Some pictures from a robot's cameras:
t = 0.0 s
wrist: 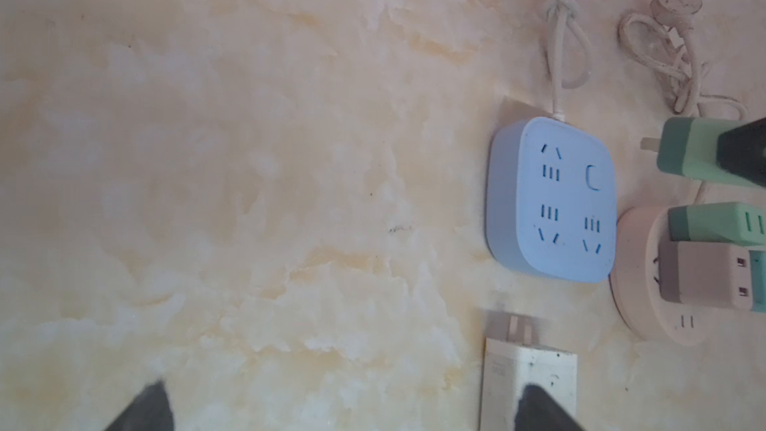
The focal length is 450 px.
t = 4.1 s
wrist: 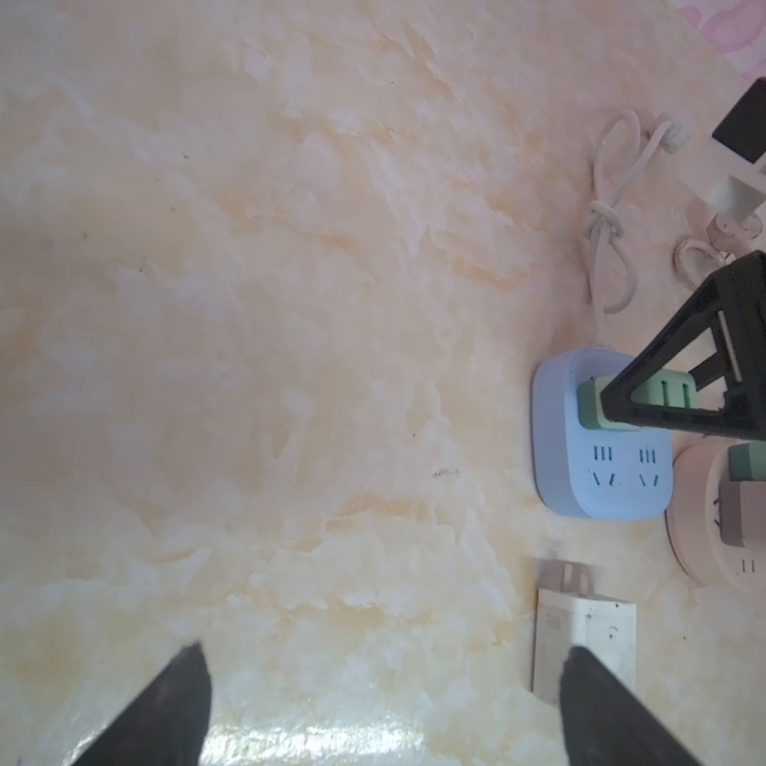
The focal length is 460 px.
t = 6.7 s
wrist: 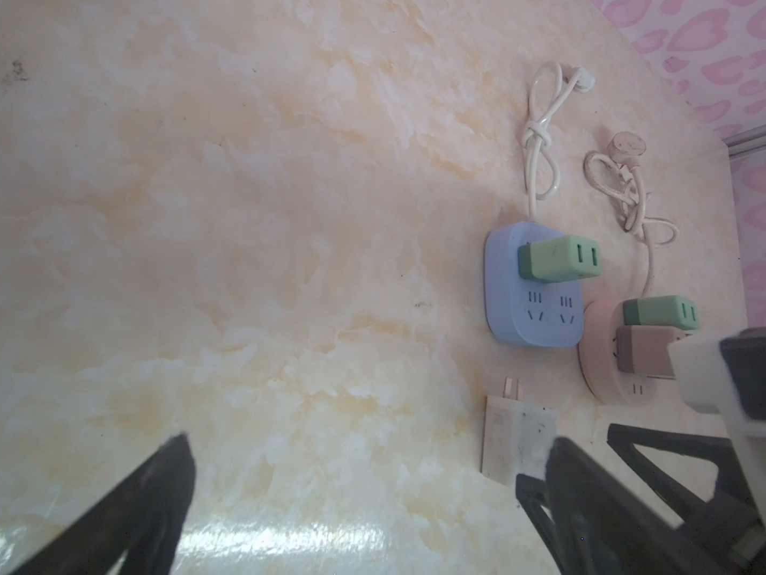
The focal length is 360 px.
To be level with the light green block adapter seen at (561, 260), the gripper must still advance 6.7 inches.
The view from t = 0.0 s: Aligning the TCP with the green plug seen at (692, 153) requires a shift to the right.
